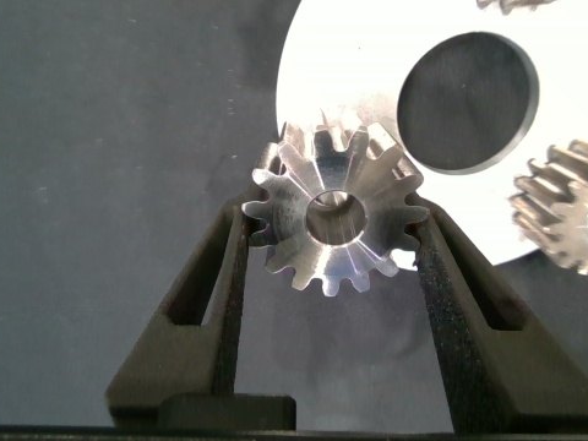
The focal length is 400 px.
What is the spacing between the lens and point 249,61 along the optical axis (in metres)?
0.15

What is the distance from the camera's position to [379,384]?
0.21 meters

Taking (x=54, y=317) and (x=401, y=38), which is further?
(x=54, y=317)

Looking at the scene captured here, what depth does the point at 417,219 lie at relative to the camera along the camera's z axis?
10.7 cm

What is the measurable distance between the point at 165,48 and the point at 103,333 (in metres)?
0.14

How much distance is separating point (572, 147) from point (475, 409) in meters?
0.12

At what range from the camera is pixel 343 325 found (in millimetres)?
197

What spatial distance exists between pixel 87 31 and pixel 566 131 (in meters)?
0.18

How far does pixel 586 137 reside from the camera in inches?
5.87

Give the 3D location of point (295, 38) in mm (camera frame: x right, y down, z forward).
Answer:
(1, -64, 140)

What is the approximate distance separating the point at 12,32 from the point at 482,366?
0.18 meters

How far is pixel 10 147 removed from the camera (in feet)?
0.54

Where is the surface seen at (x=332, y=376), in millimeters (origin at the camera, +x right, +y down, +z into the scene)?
(21, 83, 211)

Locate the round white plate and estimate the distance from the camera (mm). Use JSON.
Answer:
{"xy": [332, 61], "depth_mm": 143}

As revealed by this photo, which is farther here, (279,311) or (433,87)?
(279,311)

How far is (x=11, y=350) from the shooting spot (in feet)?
0.69

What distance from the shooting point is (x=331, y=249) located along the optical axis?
108mm

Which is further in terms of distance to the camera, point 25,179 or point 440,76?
point 25,179

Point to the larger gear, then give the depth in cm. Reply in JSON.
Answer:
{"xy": [332, 223], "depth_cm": 11.3}
